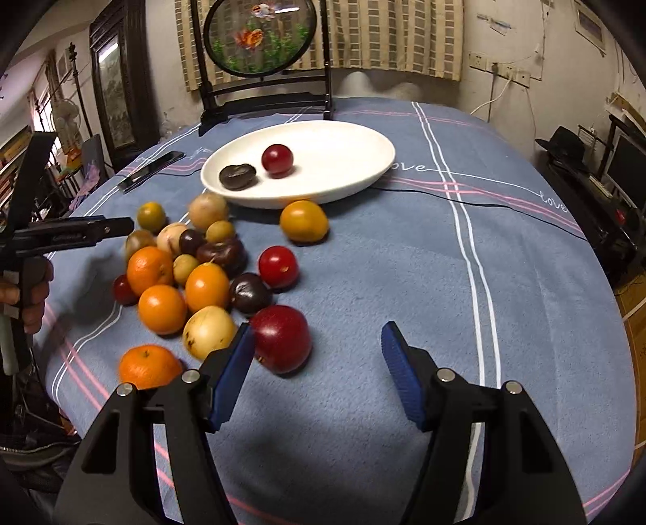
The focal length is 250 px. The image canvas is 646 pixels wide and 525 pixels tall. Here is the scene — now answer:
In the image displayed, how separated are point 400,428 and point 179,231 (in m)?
0.24

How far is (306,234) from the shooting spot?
20.7 centimetres

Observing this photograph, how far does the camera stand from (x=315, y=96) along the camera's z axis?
51.7 cm

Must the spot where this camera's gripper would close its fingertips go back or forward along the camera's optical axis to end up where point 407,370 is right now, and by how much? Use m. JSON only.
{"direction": "back", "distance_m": 0.048}

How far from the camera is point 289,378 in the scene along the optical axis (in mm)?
138

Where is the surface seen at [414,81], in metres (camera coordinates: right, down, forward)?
(0.440, -0.850, 0.871)

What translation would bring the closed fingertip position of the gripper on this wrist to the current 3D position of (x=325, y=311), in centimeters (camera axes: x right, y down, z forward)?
(0.3, -0.4, 4.0)

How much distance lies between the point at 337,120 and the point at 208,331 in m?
0.52

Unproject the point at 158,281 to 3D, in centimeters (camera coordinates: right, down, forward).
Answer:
(-13.0, 1.5, 17.0)

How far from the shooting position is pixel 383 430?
111mm

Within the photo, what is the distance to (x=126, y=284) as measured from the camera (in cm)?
17.2

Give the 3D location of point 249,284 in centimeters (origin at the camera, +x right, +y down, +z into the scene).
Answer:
(-4.8, 1.4, 16.2)

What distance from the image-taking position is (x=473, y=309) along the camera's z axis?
15.5 centimetres

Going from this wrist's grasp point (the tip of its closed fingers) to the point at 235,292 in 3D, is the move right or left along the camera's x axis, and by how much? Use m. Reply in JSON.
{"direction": "left", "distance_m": 0.058}

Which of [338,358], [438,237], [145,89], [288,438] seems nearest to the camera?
[288,438]

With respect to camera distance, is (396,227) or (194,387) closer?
(194,387)

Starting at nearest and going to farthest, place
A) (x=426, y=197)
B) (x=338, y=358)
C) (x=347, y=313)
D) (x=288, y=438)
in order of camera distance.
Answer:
(x=288, y=438)
(x=338, y=358)
(x=347, y=313)
(x=426, y=197)

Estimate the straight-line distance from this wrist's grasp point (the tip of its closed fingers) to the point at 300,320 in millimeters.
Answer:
14

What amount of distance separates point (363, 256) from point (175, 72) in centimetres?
173.3

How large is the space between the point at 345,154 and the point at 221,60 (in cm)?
49.4

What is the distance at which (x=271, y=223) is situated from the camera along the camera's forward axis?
24.4cm

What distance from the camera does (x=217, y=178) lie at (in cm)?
29.8

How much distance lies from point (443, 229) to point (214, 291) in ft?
0.68

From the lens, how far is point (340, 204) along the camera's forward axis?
0.25 m

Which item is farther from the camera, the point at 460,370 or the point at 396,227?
the point at 396,227

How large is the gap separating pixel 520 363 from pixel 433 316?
3.04 inches

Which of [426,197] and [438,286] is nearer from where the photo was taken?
[438,286]
